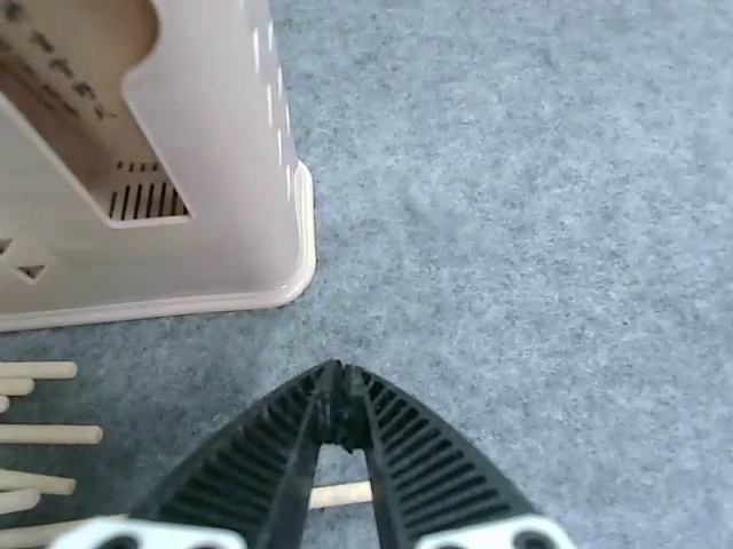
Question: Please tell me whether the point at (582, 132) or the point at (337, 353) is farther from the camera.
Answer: The point at (582, 132)

